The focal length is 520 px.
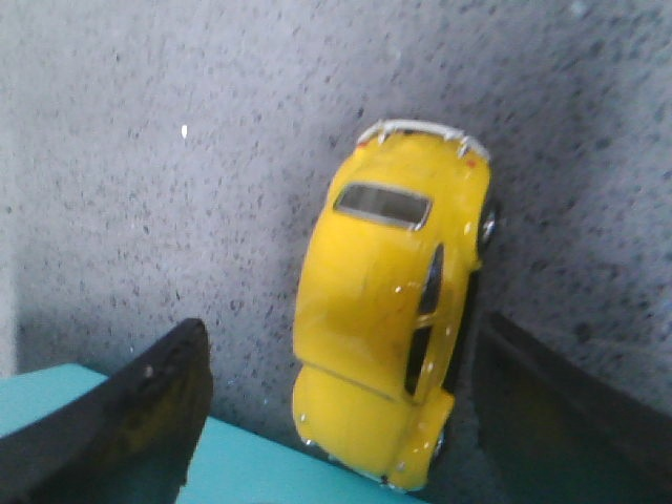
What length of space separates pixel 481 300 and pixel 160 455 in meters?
0.10

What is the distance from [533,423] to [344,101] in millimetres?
121

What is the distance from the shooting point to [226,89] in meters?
0.20

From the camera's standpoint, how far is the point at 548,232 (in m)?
0.15

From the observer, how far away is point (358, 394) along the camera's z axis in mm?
144

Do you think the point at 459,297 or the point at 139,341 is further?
the point at 139,341

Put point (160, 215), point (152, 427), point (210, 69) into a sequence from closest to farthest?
point (152, 427), point (210, 69), point (160, 215)

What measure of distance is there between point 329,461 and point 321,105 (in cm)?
12.5

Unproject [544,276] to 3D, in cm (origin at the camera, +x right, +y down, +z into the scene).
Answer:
(5.9, 1.3, 14.8)

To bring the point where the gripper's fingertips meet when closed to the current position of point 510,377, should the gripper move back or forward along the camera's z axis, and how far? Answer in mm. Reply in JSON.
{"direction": "back", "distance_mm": 22}

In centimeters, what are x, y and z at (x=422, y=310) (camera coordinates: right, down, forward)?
(2.2, 2.0, 13.1)

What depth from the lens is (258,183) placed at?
196 mm

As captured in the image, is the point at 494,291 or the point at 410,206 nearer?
the point at 410,206

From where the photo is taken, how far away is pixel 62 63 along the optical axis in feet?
0.82

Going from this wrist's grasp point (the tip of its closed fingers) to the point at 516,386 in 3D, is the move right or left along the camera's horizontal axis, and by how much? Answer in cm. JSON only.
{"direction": "right", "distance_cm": 3.2}

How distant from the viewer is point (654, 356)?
13.5cm

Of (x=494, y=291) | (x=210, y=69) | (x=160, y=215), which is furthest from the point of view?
(x=160, y=215)

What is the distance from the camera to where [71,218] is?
25.5 cm

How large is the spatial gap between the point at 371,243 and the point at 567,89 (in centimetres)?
6.8

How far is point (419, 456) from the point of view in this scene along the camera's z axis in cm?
14.8

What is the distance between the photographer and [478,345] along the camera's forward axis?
0.11 meters

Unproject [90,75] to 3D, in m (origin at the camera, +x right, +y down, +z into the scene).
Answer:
(-0.113, -0.072, 0.240)

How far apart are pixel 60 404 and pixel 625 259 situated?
0.21m

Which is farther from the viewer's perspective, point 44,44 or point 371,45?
point 44,44

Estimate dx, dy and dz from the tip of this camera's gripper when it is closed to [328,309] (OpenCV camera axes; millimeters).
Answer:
(-2, -12, 20)

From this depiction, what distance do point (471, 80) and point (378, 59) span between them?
32 mm

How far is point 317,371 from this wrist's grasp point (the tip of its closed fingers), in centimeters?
3.7
